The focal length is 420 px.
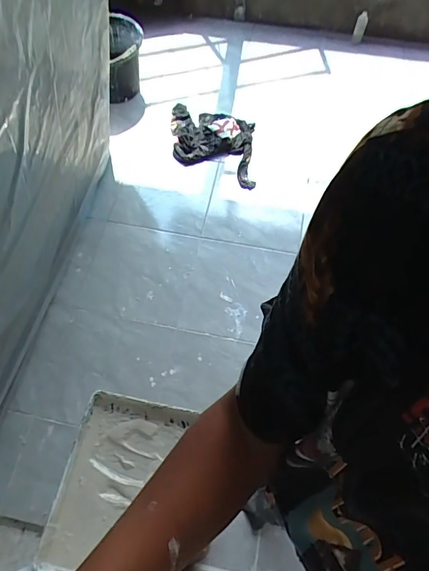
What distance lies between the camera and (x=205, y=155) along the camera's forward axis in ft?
5.748

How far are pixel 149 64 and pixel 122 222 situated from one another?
2.469 ft

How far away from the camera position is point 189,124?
5.743 feet

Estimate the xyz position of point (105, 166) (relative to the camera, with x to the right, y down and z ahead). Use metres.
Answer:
(-0.440, -0.479, 1.682)

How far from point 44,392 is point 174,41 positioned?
1.591m

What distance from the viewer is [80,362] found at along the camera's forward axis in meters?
1.427

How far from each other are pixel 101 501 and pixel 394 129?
2.961 feet

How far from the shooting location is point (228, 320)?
1.496m

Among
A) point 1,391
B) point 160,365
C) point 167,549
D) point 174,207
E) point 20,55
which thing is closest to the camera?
point 167,549

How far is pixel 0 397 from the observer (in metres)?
1.267

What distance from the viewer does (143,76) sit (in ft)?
5.995

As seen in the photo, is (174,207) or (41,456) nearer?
(41,456)

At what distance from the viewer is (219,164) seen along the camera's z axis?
178.9 cm

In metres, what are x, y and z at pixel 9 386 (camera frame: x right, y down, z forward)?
(-0.647, 0.319, 1.318)

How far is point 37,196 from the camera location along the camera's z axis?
118.2 cm

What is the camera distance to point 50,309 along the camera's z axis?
147.7 cm

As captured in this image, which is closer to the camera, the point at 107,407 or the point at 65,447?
the point at 107,407

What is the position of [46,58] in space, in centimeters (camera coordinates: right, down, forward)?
(-38.3, -51.7, 95.2)

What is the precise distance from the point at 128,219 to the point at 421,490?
159.2 cm

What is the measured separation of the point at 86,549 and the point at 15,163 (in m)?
0.838

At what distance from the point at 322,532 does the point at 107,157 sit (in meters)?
1.597

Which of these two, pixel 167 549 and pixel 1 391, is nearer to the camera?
pixel 167 549

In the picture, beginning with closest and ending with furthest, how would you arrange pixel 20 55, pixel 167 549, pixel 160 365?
pixel 167 549
pixel 20 55
pixel 160 365
